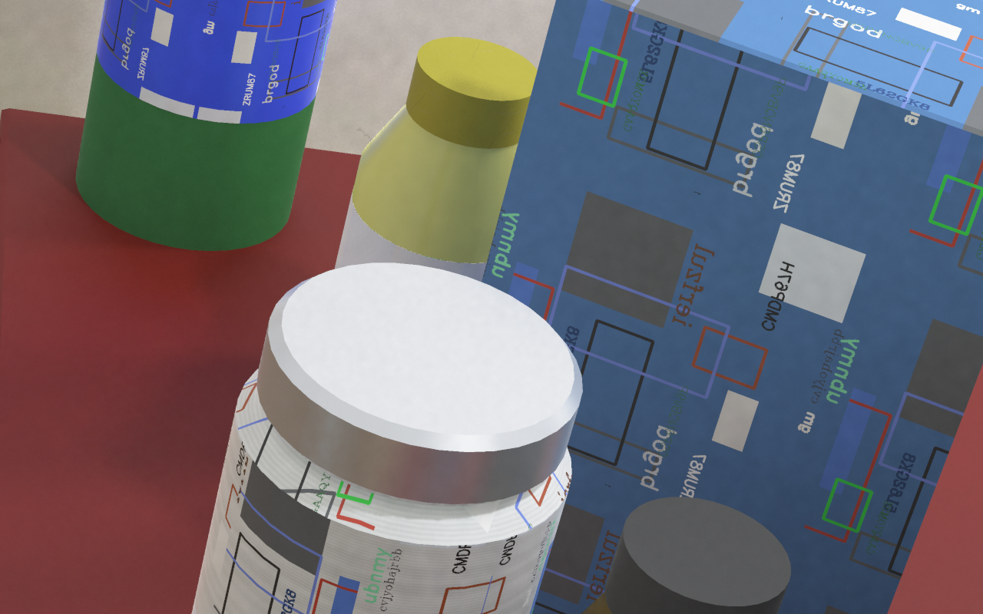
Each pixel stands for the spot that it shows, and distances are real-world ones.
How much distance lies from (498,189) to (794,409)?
0.119 metres

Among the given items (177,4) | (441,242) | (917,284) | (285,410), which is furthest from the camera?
(177,4)

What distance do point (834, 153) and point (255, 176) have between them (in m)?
0.244

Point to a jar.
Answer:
(394, 452)

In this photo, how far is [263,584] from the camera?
488 millimetres

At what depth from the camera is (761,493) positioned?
1.916ft

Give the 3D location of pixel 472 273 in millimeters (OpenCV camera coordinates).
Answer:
(-4, -8, 670)

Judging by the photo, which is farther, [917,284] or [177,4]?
[177,4]

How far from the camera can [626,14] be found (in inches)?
21.44

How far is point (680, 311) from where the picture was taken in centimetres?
57.1

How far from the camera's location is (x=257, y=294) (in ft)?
2.446

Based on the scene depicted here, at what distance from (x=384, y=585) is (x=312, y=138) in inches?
17.15

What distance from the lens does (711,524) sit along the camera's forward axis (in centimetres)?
49.4

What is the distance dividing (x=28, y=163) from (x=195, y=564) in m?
0.174

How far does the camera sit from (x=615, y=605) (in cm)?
48.6

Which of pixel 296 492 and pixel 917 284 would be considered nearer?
pixel 296 492

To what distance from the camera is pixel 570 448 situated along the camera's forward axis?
594 millimetres

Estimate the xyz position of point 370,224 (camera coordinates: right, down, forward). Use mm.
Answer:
(-29, -20, 671)
